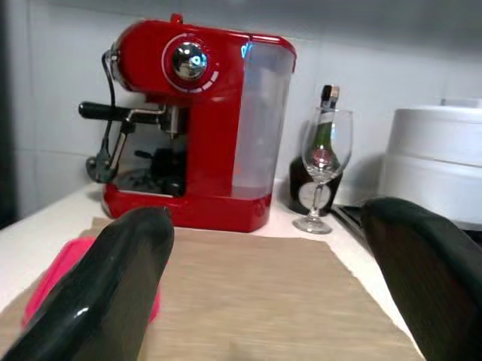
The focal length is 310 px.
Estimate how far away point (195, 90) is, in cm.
40.8
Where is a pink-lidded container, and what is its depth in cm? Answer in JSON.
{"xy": [77, 247], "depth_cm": 21.1}
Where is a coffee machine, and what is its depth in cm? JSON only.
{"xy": [194, 152], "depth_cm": 43.5}
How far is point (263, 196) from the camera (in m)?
0.478
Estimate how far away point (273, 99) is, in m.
0.444
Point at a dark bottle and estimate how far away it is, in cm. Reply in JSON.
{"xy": [302, 184], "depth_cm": 56.6}
